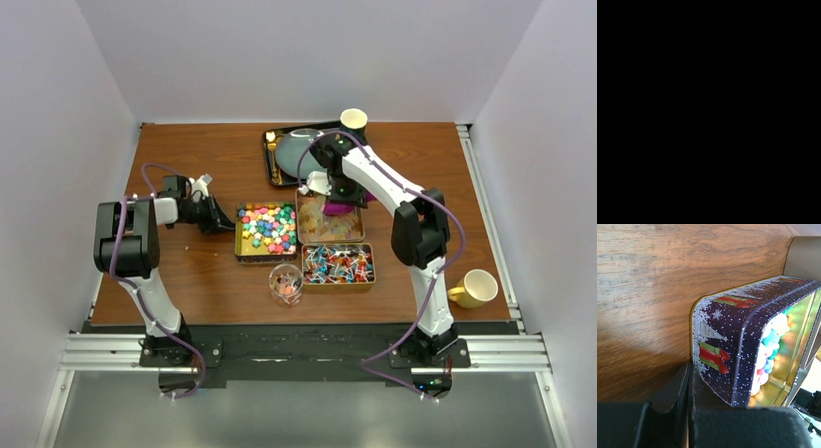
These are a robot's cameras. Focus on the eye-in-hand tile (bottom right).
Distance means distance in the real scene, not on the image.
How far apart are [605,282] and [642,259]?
0.02m

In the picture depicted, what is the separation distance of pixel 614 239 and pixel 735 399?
4.73 inches

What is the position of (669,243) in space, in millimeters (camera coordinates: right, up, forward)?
(-22, 52, 101)

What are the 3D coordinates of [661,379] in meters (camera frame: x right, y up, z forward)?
(-0.035, -0.033, 0.133)

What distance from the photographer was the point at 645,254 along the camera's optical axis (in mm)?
92

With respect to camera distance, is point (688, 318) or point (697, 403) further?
point (688, 318)

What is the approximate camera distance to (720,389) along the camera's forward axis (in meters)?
0.14

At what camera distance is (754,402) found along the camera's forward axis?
0.863 ft

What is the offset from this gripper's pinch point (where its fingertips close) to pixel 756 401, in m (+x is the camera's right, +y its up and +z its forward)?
(0.085, -0.070, 0.118)

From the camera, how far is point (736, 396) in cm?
12.9

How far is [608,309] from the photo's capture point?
0.09 metres

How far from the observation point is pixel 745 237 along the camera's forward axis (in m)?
0.15

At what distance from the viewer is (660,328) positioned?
0.12m

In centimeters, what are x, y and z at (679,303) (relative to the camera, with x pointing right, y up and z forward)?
(-2.0, 2.2, 12.2)

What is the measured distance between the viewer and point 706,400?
77 mm

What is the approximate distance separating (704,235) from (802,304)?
0.579 ft

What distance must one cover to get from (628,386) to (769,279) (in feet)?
0.60

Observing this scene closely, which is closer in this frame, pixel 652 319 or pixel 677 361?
pixel 652 319

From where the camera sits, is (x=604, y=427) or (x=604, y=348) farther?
(x=604, y=348)

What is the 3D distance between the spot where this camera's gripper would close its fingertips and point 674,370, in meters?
0.01

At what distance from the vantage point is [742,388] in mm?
124

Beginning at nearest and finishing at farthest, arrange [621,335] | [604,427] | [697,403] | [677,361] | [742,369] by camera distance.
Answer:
[604,427] → [697,403] → [621,335] → [742,369] → [677,361]

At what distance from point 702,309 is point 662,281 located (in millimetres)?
33

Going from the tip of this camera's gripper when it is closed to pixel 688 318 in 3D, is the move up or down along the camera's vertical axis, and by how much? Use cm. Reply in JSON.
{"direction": "up", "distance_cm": 3.8}

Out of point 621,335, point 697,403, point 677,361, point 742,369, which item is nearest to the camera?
point 697,403

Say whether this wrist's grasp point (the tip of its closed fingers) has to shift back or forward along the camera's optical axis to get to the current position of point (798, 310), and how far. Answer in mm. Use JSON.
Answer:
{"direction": "forward", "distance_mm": 101}

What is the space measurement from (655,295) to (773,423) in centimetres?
9.3
